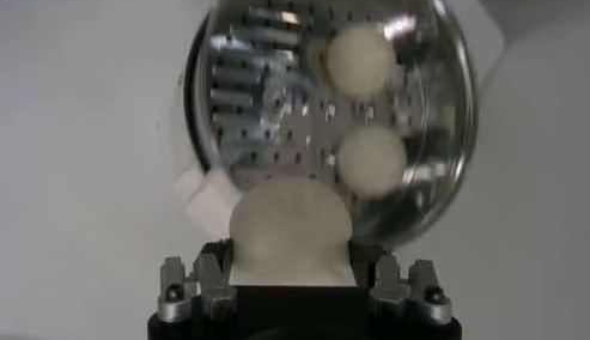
What's the distance from my viewpoint to pixel (555,58)?
around 64.5cm

Now find how far pixel (555,58) is from the steel basket at (245,90).
around 54.0cm

If I drew a straight line from pixel (129,206) to pixel (445,244), how long would it be?
around 45.3cm

Pixel (0,56) and pixel (254,36): distance?
around 29.3cm

At what distance from the camera does pixel (554,37) appear?
around 65.1cm

